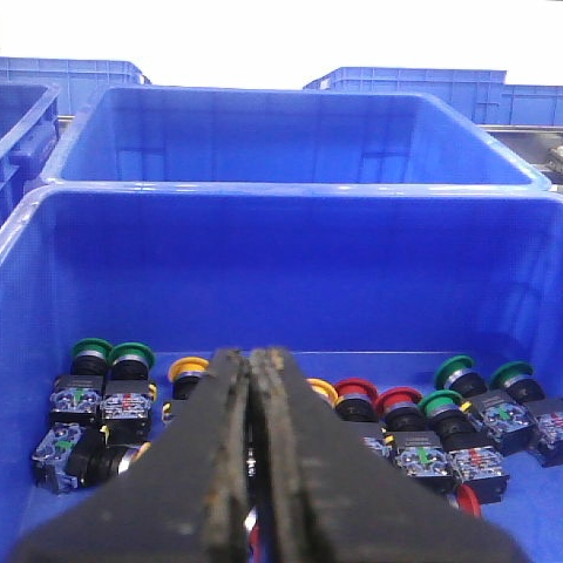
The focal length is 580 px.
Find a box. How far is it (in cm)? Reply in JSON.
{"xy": [150, 134], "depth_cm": 72.3}
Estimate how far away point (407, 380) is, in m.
0.505
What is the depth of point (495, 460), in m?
0.397
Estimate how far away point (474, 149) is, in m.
0.599
